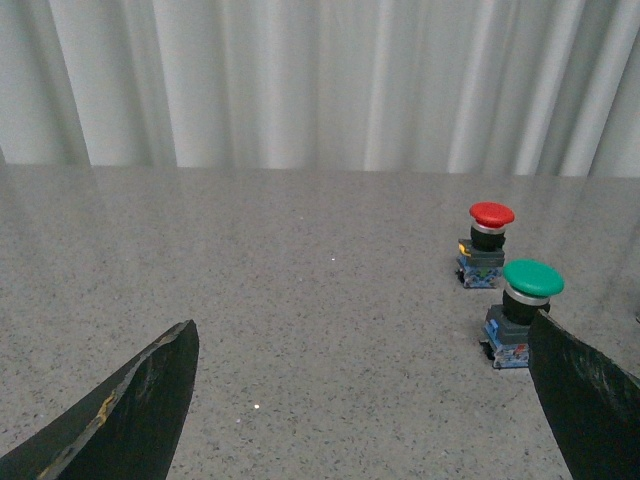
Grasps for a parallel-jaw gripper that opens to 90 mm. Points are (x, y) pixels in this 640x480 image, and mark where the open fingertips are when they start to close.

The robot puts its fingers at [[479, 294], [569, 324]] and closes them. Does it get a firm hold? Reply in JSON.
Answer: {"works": true}

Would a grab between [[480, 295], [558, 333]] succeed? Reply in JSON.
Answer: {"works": true}

